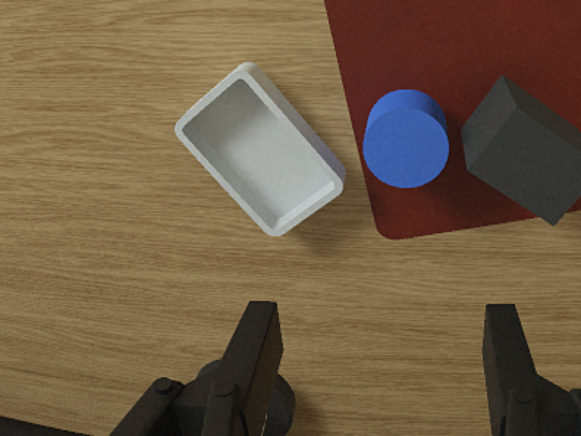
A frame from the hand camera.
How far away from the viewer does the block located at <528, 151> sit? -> Estimated at 32.5 centimeters.
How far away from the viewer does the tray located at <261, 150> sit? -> Estimated at 42.2 centimeters.
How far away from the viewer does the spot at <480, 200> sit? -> Estimated at 41.3 centimeters.
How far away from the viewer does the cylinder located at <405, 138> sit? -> Estimated at 36.2 centimeters.
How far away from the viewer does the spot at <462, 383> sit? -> Estimated at 49.4 centimeters.
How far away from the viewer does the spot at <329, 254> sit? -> Estimated at 45.5 centimeters.
